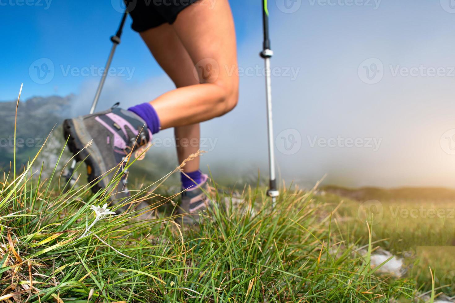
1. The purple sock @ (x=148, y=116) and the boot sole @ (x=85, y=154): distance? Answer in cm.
Approx. 17.9 cm
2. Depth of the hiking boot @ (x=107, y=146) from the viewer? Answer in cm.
Approx. 93.6 cm
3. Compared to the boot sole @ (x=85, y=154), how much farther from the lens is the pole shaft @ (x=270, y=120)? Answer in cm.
Approx. 35.1 cm
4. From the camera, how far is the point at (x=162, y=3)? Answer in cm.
Approx. 101.2 cm
